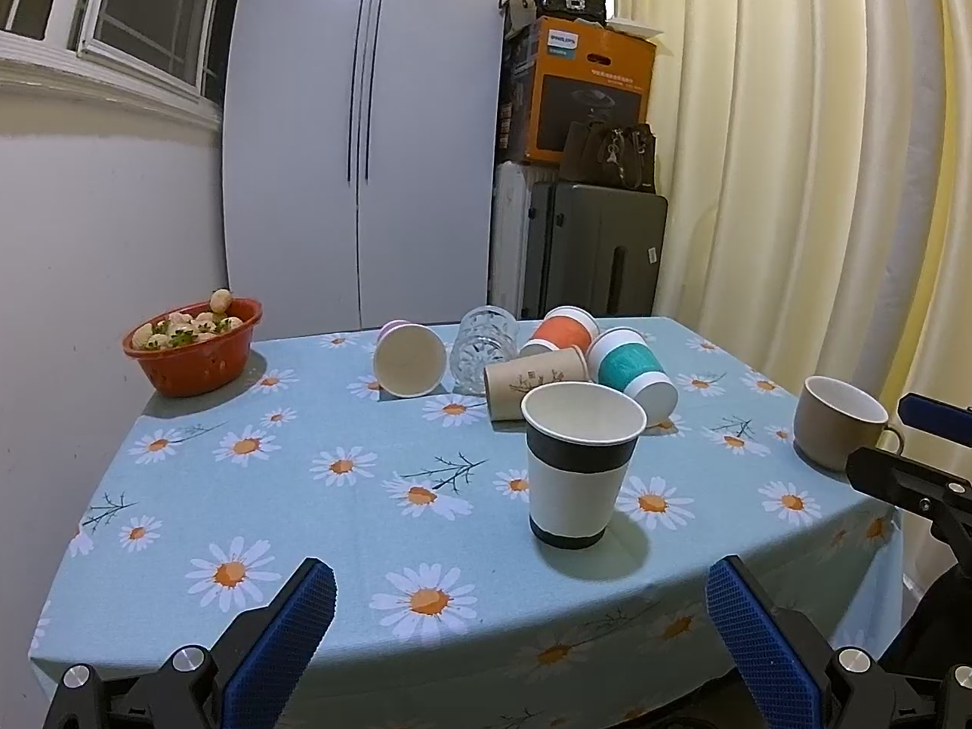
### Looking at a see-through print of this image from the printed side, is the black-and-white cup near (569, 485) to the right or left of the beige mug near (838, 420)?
Left

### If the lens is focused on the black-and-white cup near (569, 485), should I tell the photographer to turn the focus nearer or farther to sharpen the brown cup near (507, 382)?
Farther

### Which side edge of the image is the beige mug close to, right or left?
Right

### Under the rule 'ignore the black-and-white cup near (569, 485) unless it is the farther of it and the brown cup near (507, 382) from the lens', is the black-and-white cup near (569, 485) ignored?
Yes

